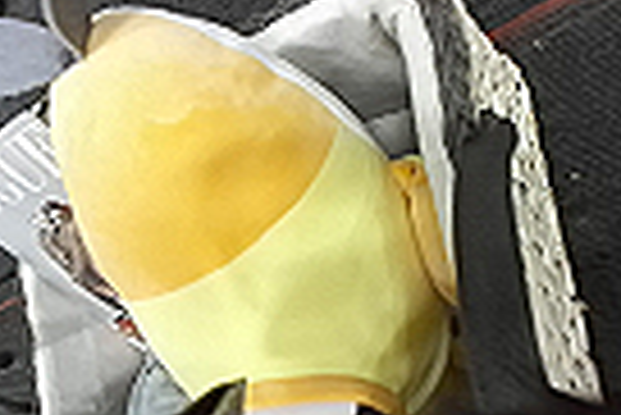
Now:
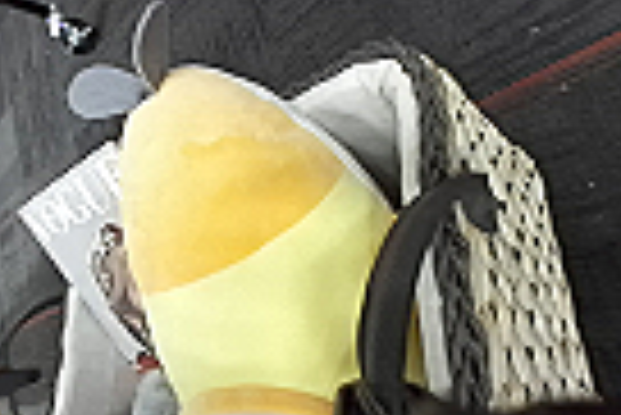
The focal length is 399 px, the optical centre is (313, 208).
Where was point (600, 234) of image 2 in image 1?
[587, 243]
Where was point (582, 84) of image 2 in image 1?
[563, 38]
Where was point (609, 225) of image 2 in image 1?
[599, 231]
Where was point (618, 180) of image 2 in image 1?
[611, 169]
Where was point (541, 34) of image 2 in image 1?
out of view
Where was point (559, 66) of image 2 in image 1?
[532, 14]
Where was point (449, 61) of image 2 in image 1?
hidden
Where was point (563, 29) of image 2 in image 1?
out of view
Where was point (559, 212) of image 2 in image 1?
hidden
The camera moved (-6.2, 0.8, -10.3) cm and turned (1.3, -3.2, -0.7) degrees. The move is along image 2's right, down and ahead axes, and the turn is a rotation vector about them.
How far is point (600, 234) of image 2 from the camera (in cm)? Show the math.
Same point in image 1: (587, 243)
Lens distortion: small
Corrected for the turn = (587, 243) rotated by (-1.3, 3.2, 0.7) degrees = (621, 257)
Parallax in y = 257 − 234 = 23 px
Pixels from centre = 257 − 208 = 49 px
Depth = (focal length × move down − pixels from centre × move ahead) / parallax = (399 × 0.8 − 49 × (-10.3)) / 23 = (319.2 − (-504.7)) / 23 = 823.9 / 23 = 35.8 cm
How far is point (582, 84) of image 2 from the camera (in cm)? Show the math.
Same point in image 1: (563, 38)
Lens distortion: small
Corrected for the turn = (563, 38) rotated by (-1.3, 3.2, 0.7) degrees = (595, 46)
Parallax in y = 46 − 84 = -38 px
Pixels from centre = 46 − 208 = -162 px
Depth = (focal length × move down − pixels from centre × move ahead) / parallax = (399 × 0.8 − (-162) × (-10.3)) / (-38) = (319.2 − 1668.6) / (-38) = -1349.4 / (-38) = 35.5 cm
